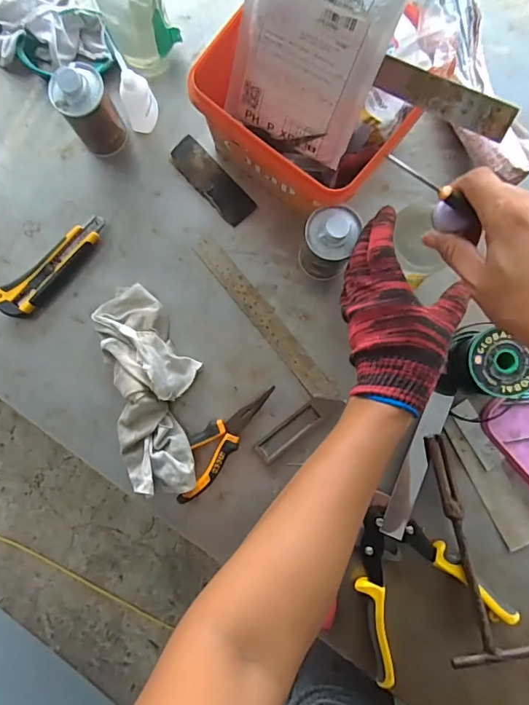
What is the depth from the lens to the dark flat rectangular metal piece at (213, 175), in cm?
53.5
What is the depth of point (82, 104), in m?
0.47
